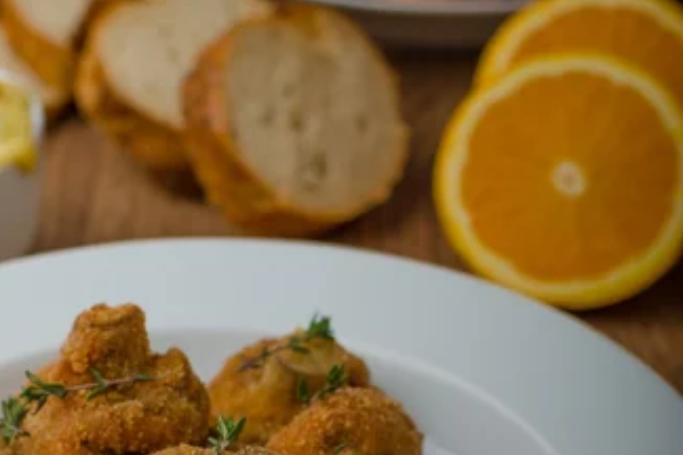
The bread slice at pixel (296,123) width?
Approximately 7.0 centimeters.
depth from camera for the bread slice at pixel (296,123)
Approximately 79.7 centimeters.
